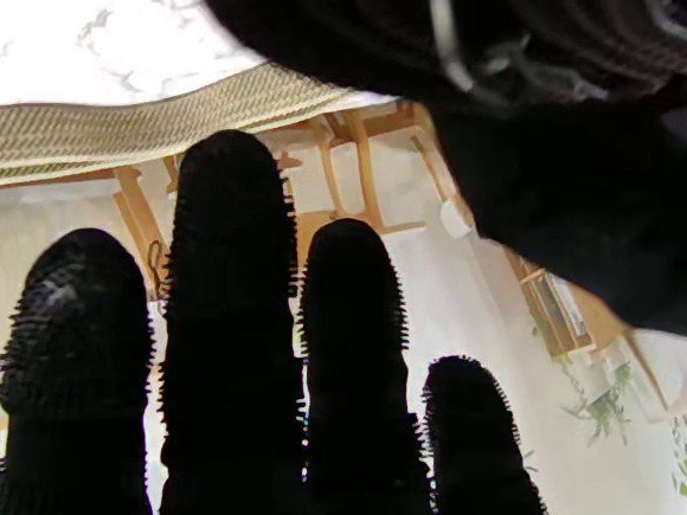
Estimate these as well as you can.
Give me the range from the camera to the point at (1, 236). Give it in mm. 527 millimetres
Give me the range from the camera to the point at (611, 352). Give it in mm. 919 millimetres
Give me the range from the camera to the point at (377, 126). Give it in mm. 759 millimetres
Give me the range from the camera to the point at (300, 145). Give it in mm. 692 millimetres
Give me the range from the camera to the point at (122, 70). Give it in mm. 345 millimetres
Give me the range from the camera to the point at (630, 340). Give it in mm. 952 millimetres
